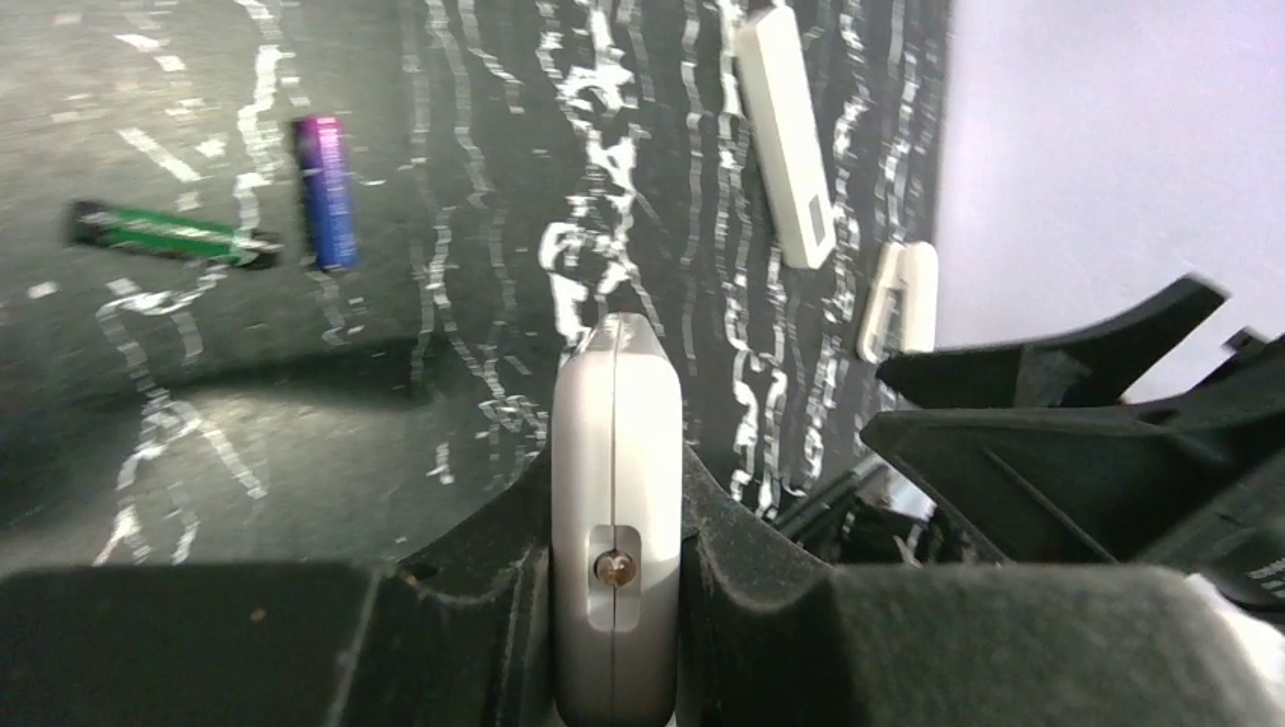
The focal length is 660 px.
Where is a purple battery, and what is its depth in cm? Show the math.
Location: (318, 129)
Edge pixels: (315, 115), (337, 269)
Size in pixels = sqrt((337 - 315)^2 + (269 - 115)^2) = 156 px
Real size ≈ 4.3 cm
Distance from the camera = focal length * real size / size in pixels = 660 * 4.3 / 156 = 18.2 cm
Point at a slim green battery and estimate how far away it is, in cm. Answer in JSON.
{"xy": [118, 227], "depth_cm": 15.1}
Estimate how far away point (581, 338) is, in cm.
28.7
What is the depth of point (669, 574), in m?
0.087
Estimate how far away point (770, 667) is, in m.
0.049
